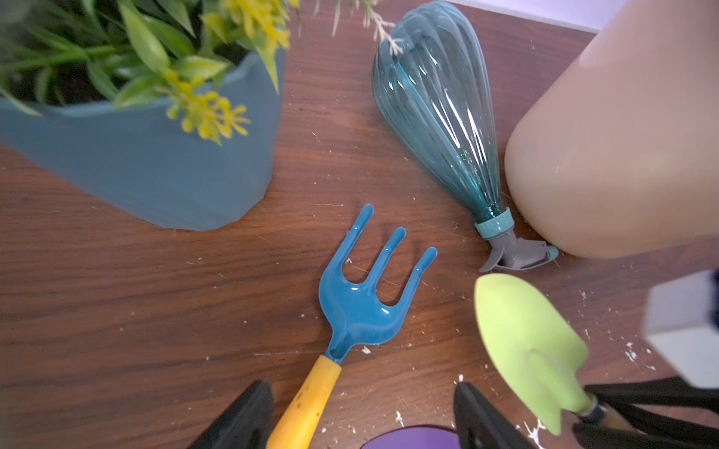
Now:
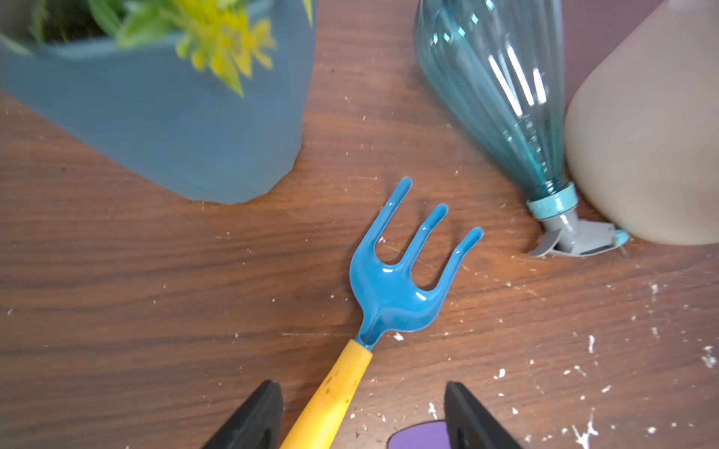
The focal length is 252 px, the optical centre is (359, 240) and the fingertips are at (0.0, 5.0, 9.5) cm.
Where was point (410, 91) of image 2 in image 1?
[371, 129]
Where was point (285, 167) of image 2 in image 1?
[257, 196]
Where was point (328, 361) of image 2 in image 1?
[299, 377]
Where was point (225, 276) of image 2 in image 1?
[196, 301]
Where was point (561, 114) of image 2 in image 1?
[495, 151]
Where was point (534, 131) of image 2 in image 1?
[474, 165]
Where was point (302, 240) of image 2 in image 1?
[273, 263]
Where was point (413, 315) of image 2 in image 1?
[379, 329]
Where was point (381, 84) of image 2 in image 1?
[345, 122]
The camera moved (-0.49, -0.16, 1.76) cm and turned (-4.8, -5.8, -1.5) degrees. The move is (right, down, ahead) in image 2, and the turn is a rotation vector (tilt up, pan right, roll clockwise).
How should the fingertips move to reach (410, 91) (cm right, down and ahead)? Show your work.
In image 1: (371, 129)
Lens distortion: small, but non-square pixels can throw off triangulation
Depth by eye: about 22.9 cm
Right of the camera: about 4.7 cm
Down from the camera: about -12.7 cm
From the fingertips = (right, down, depth) - fingertips = (4.7, -12.7, 22.9) - (0.0, 5.0, 9.5) = (4.7, -17.7, 13.4) cm
Would the fingertips close on that exact spot? no
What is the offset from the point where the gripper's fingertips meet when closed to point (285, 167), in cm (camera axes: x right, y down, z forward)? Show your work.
In image 1: (257, 196)
Lens distortion: small
With the camera's turn undone = (257, 196) rotated by (4.8, 5.8, 1.5) degrees = (285, 173)
Shift in y = 173 - 167 = 6 px, too small to triangulate
Depth by eye: about 17.1 cm
Right of the camera: about -5.0 cm
Down from the camera: about -4.7 cm
From the fingertips = (right, down, depth) - fingertips = (-5.0, -4.7, 17.1) - (0.0, 5.0, 9.5) = (-5.0, -9.7, 7.6) cm
Would the fingertips close on that exact spot? no
